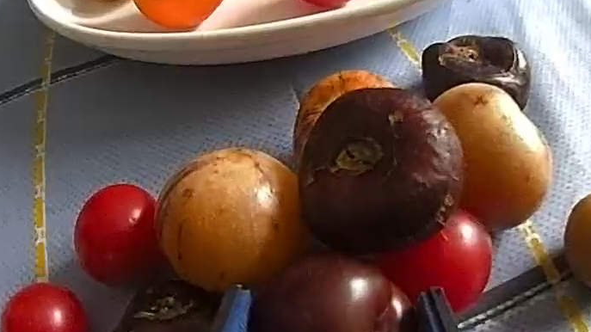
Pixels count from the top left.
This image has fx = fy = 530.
If the wrinkled dark mangosteen tows the russet-brown round fruit @ column 229, row 218 behind it, which way is the pair heading in the image, left or right?
A) right B) left

A

If a divider is placed between the wrinkled dark mangosteen and the russet-brown round fruit @ column 229, row 218, on which side of it in the image does the wrinkled dark mangosteen end up, left or right?
A) left B) right

B

If the camera had to face away from the red tomato @ column 439, row 256, which way would it rotate, left or right?
A) right B) left

B

